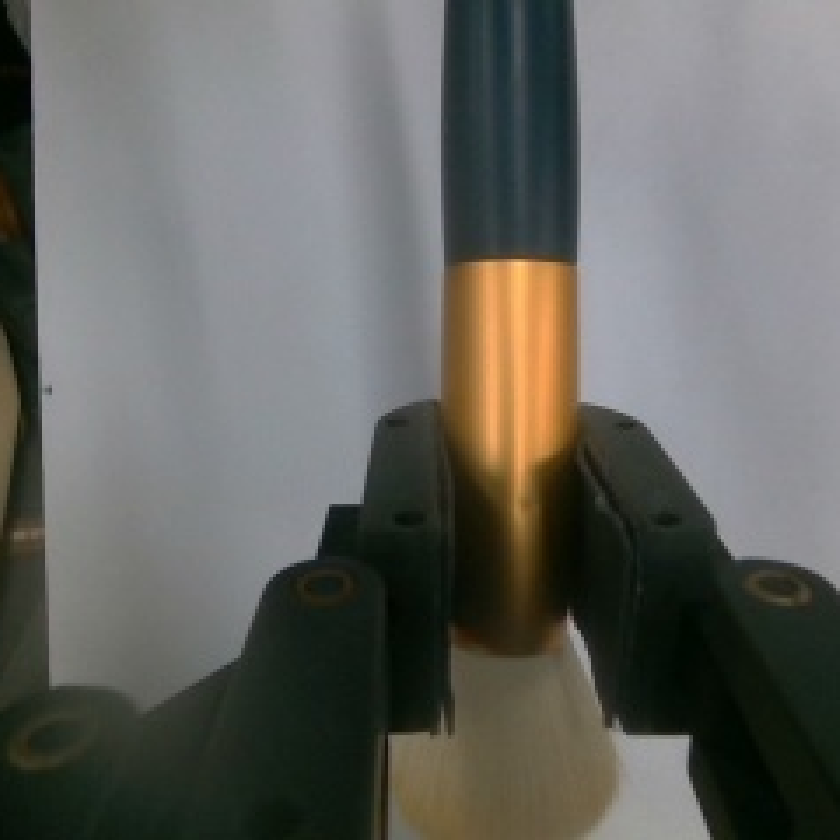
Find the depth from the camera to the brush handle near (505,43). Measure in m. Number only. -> 0.073
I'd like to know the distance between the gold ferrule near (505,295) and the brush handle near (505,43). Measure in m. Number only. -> 0.024
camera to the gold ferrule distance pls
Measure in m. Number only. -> 0.075
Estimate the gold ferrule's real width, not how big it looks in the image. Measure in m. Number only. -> 0.013
